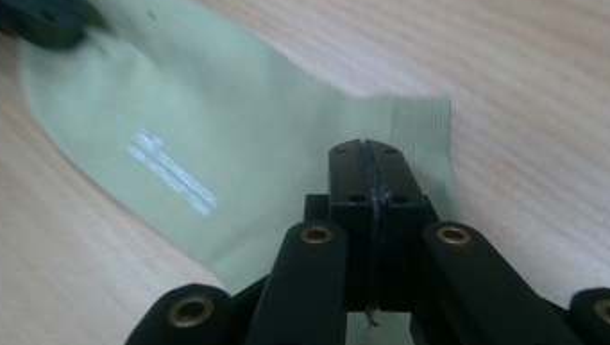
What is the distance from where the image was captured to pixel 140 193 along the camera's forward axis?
0.139 m

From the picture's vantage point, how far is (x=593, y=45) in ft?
0.435

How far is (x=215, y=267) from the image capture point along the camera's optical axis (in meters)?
0.117

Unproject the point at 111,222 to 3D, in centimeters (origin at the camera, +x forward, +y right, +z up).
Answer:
(14.0, -6.8, -1.7)

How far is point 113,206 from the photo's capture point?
139 mm

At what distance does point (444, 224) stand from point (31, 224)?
14.4 centimetres

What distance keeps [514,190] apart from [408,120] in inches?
1.61

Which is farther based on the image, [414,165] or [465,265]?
[414,165]

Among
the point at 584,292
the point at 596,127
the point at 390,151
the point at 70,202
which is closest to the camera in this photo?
the point at 584,292

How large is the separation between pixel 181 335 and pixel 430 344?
0.042 m

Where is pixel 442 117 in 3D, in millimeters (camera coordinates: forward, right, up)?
(133, 48, 19)

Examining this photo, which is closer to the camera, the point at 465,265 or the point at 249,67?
the point at 465,265

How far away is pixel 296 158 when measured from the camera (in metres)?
0.120

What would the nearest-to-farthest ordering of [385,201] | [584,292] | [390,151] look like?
1. [584,292]
2. [385,201]
3. [390,151]

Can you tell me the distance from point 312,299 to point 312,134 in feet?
0.240

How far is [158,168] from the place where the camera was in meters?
0.141

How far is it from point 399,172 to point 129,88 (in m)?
0.114

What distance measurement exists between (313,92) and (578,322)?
0.350 ft

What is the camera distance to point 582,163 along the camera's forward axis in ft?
0.393

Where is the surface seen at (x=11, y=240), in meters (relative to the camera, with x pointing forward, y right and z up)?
(0.144, -0.105, -0.024)

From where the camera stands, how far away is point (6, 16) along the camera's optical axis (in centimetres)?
14.5

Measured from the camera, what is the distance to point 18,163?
155mm

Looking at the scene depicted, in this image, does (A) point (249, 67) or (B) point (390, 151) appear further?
(A) point (249, 67)
